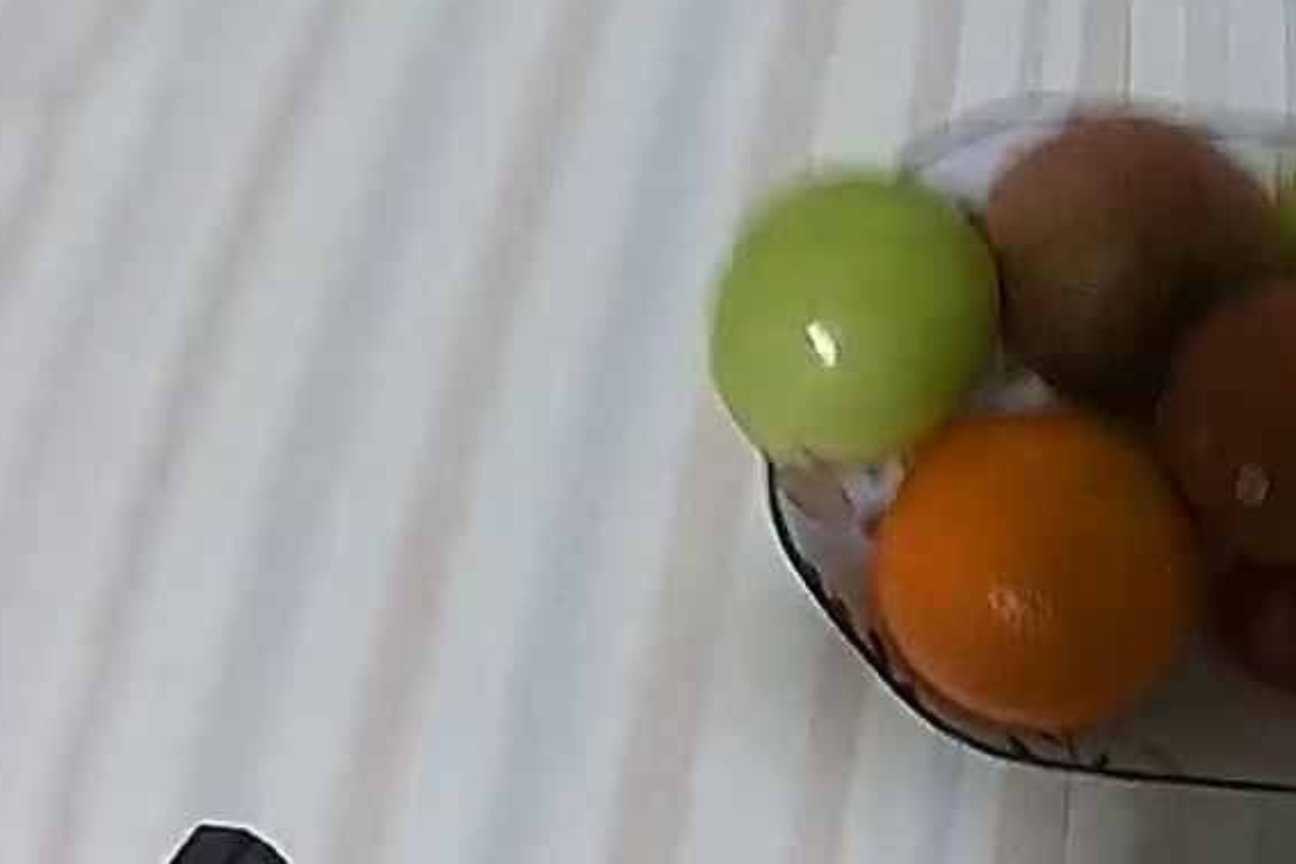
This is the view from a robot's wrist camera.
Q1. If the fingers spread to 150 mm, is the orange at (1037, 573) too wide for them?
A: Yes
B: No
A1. B: No

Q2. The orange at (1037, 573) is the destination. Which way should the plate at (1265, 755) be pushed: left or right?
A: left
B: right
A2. A: left

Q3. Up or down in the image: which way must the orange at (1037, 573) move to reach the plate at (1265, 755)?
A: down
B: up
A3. A: down

